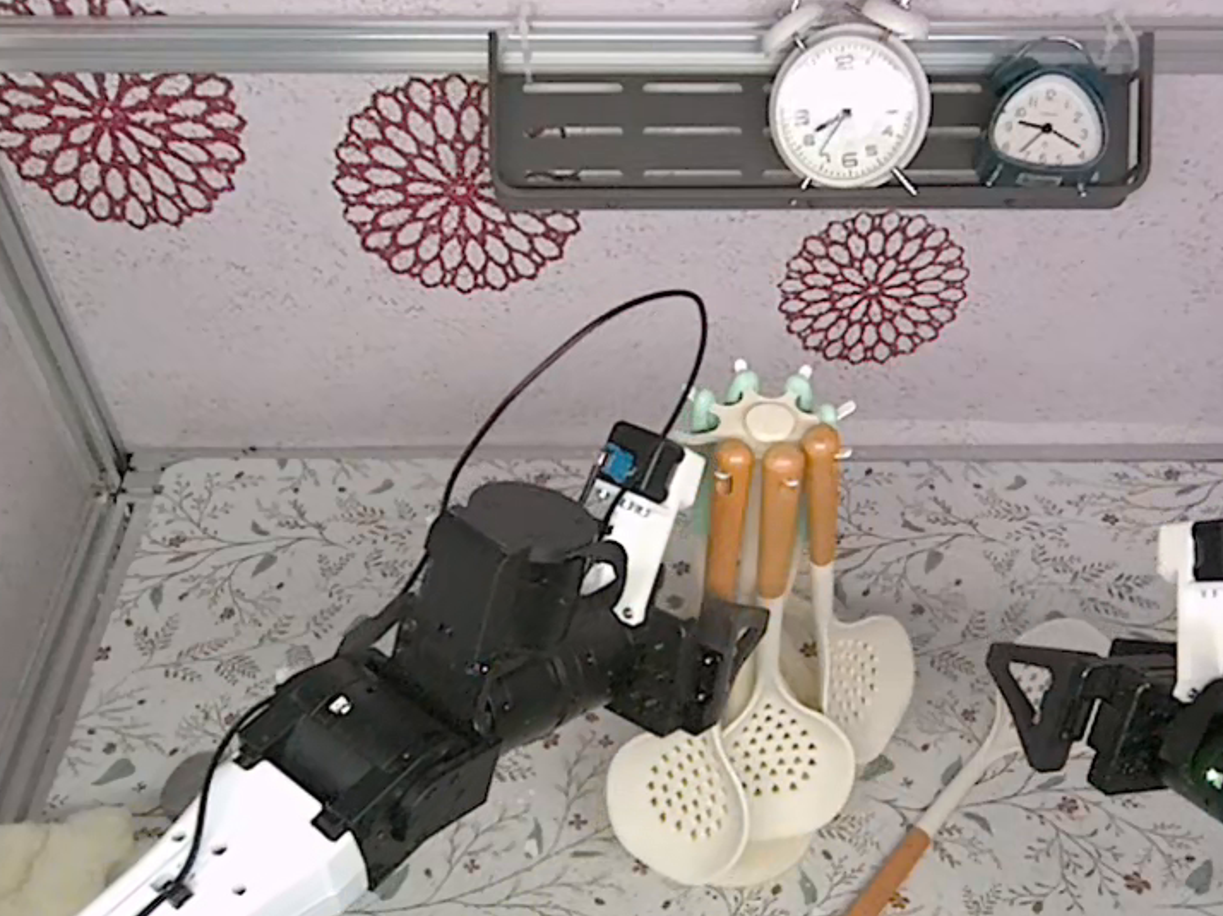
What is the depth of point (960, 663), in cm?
109.0
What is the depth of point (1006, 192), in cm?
92.7
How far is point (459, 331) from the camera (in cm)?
117.6
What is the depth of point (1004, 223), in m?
1.101
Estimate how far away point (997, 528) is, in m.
1.185
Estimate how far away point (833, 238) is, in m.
1.111
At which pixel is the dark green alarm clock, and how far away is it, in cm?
(1050, 124), 91.5 cm
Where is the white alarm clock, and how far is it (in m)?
(852, 96), 0.889 m
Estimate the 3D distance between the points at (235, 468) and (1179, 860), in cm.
90.7
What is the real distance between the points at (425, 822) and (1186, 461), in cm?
96.8
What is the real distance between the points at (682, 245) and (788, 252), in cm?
9.3
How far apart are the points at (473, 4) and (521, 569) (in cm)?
59.2
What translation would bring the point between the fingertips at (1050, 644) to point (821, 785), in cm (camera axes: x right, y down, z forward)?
-11.2, 10.6, 15.4
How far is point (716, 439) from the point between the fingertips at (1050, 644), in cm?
23.0
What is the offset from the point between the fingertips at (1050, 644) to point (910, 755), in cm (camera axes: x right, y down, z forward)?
-2.2, 10.6, 29.6
